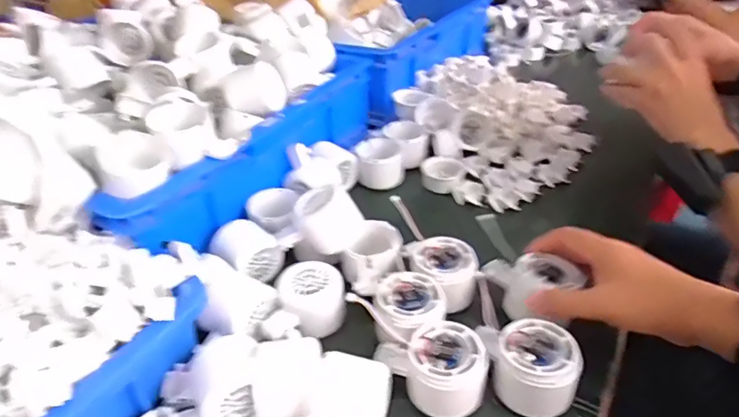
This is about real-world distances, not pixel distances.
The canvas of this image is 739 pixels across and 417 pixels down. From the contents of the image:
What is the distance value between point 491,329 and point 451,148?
0.31 metres

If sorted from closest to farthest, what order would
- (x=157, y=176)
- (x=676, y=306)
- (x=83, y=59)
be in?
1. (x=676, y=306)
2. (x=157, y=176)
3. (x=83, y=59)

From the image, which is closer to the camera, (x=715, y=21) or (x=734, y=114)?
(x=734, y=114)

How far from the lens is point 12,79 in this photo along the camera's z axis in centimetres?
54.4

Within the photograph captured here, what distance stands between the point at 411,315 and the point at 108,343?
22.6 centimetres

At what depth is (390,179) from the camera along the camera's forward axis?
0.65 meters

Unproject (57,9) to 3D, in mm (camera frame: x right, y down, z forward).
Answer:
(-627, -400, 1009)

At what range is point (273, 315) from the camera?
1.468 ft

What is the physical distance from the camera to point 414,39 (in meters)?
0.76

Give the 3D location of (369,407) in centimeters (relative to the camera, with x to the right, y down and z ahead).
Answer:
(0.0, 14.5, 36.7)

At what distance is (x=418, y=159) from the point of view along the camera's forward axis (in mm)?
665

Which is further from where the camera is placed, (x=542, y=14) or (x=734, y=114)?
(x=542, y=14)

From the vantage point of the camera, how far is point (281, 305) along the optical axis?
0.45 m

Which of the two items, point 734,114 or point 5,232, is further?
point 734,114

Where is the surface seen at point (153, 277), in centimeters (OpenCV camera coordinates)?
(-16.9, 5.4, 39.3)

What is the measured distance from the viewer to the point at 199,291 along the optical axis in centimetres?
40.2

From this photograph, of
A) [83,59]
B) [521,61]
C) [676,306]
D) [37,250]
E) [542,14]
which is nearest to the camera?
[676,306]

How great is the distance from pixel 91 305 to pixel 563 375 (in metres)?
0.34

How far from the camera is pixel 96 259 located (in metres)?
0.39

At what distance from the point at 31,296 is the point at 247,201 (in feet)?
0.82

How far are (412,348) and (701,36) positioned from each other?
544mm

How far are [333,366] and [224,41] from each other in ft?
1.45

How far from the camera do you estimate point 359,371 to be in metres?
0.37
